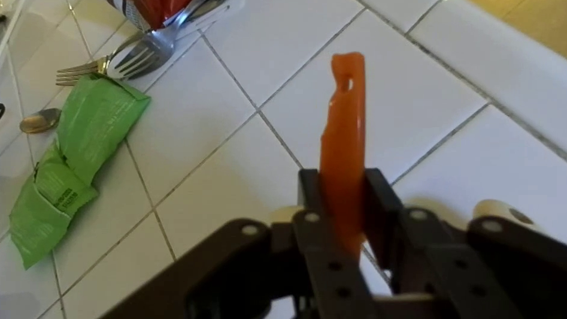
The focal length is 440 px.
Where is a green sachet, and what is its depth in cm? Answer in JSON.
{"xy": [104, 108], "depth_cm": 39.7}
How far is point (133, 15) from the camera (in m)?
0.404
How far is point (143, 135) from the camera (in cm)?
38.8
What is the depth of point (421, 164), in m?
0.246
